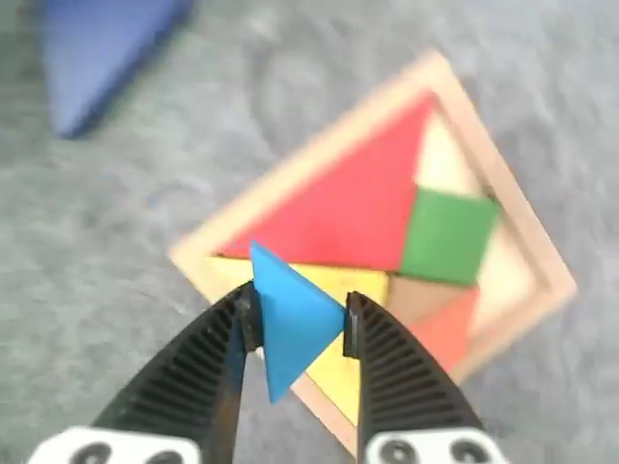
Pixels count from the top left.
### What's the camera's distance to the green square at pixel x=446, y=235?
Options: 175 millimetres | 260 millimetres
175 millimetres

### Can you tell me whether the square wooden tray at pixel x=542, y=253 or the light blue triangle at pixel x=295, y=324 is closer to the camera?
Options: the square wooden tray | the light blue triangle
the light blue triangle

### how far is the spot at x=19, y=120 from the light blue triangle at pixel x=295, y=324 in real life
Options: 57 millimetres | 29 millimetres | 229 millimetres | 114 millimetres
114 millimetres

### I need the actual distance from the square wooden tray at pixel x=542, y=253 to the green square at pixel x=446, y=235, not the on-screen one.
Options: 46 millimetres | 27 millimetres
46 millimetres

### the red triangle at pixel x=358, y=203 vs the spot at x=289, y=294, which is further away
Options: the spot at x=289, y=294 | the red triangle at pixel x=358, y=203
the red triangle at pixel x=358, y=203

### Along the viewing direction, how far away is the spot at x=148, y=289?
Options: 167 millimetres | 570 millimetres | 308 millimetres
167 millimetres

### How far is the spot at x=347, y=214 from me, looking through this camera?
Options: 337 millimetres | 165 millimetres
165 millimetres

